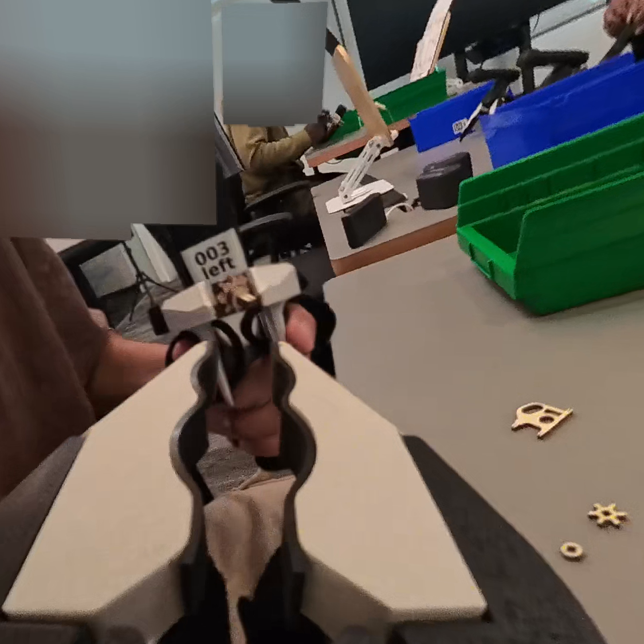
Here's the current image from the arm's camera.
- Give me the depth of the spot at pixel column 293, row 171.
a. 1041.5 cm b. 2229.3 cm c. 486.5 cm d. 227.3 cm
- d.
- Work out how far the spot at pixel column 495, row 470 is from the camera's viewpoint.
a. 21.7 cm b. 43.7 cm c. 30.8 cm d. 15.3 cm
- c.
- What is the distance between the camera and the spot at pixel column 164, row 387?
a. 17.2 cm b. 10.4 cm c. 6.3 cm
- b.
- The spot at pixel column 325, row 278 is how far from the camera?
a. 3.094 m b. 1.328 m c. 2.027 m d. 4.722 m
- b.
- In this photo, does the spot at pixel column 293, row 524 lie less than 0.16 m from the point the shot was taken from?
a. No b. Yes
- b.
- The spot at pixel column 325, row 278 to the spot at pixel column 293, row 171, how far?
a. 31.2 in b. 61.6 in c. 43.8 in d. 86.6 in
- c.
